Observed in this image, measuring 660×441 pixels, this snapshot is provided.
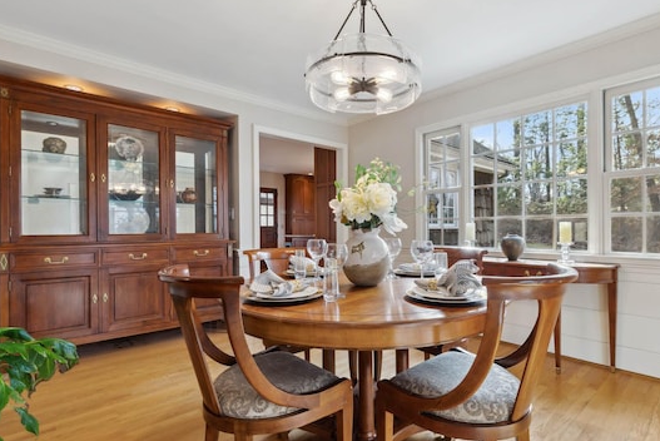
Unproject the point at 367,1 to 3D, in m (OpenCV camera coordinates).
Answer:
(0.23, -1.30, 2.25)

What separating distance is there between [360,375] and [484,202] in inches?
100

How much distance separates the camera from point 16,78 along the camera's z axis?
3.04m

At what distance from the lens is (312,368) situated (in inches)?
58.9

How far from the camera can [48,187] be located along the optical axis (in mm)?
3145

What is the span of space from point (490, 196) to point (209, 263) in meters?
2.82

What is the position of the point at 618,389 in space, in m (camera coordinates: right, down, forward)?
(1.88, 1.10, 2.29)

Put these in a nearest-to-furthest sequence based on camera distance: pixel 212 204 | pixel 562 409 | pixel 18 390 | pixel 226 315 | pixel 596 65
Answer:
1. pixel 226 315
2. pixel 18 390
3. pixel 562 409
4. pixel 596 65
5. pixel 212 204

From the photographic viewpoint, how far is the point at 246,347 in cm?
121

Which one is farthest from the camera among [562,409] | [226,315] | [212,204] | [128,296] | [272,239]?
[272,239]

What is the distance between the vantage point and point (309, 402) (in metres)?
1.29

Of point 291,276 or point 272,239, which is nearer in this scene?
point 291,276

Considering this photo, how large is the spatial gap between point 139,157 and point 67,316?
1.44 meters

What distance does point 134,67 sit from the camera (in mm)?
3423

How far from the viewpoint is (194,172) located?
389cm

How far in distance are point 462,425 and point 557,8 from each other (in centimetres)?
262

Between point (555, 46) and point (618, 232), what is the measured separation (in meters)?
1.54

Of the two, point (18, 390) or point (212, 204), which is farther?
point (212, 204)

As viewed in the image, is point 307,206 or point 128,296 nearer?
point 128,296

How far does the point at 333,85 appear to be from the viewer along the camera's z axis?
7.38 feet

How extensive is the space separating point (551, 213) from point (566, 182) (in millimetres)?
284

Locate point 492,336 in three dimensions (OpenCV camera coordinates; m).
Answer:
(0.48, 0.34, 1.06)

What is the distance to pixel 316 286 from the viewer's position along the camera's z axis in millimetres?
1709
